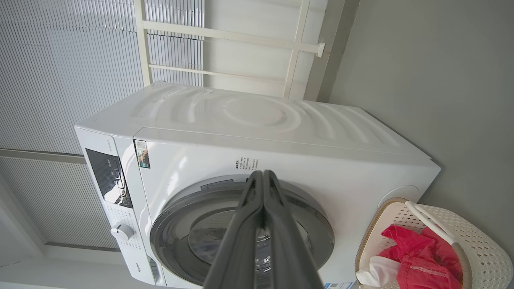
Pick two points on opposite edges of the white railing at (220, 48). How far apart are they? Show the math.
Real span ≈ 95.7 cm
Edge pixels: (139, 48), (323, 48)
Apparent span = 323 − 139 = 184 px
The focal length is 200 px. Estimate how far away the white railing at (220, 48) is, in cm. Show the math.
Distance = focal length × real span ÷ apparent span = 200 × 95.7 ÷ 184 = 104.0 cm
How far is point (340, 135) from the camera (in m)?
0.501
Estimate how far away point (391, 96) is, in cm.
61.2
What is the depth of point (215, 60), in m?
1.093
